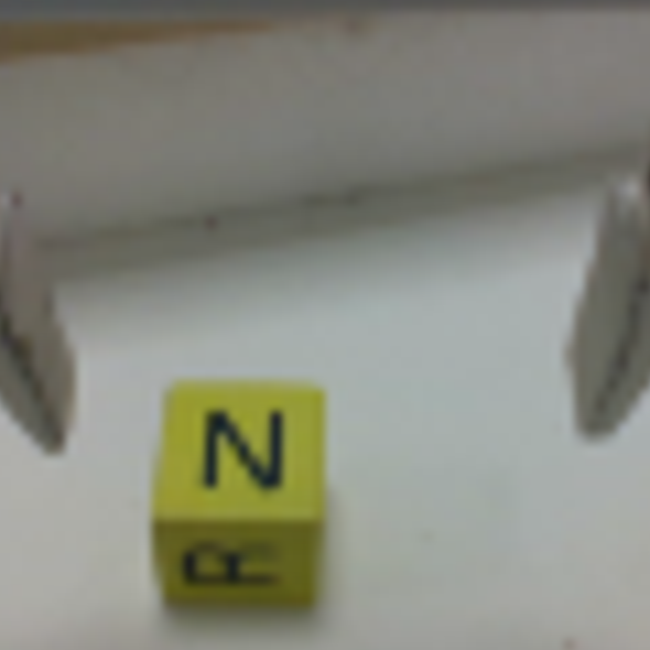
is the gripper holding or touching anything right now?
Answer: No, the jaws are open and not holding anything.
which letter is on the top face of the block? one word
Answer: N
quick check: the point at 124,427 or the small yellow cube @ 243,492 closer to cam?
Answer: small yellow cube @ 243,492
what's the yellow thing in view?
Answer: It's a cube-shaped block.
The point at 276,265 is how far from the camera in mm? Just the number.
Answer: 322
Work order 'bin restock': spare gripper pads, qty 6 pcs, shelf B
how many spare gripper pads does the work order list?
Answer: 6 pcs
